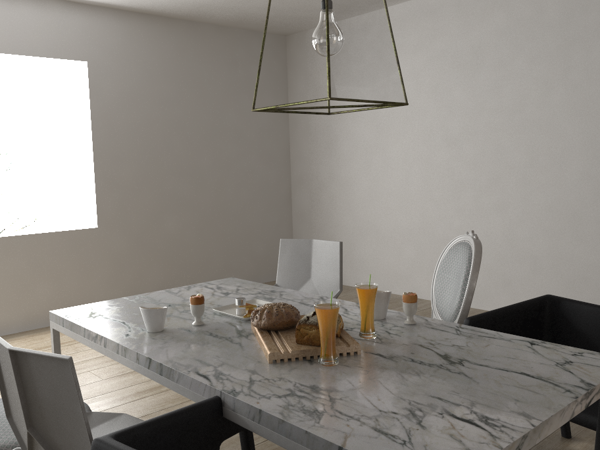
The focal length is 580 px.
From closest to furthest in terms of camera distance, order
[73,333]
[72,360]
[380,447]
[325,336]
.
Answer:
[380,447], [72,360], [325,336], [73,333]

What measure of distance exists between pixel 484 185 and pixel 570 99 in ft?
2.71

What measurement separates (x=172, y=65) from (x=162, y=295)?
9.55ft

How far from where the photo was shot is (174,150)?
16.1 ft

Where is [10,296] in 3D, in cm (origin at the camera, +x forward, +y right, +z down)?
(409, -204, 50)

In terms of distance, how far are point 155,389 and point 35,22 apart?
9.11ft

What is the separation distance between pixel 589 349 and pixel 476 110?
8.31 feet

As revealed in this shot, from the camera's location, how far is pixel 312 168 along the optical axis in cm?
556

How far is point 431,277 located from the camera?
4666mm

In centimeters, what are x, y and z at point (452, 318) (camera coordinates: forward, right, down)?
(227, 59, 36)

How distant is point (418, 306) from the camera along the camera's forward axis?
4.52 meters

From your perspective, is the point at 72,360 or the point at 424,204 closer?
the point at 72,360

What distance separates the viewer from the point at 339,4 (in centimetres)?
144

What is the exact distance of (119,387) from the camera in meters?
3.02

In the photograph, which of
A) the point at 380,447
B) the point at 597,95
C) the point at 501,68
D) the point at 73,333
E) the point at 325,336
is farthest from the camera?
the point at 501,68

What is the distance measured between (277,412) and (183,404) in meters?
1.66

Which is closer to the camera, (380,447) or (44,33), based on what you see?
(380,447)

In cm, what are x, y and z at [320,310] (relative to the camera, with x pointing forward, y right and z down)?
(152, 5, 22)

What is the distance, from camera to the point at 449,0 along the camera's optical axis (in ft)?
14.1

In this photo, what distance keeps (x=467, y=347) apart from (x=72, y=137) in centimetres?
399

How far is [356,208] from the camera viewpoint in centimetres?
519

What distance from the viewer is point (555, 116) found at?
150 inches

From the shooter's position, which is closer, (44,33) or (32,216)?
(44,33)
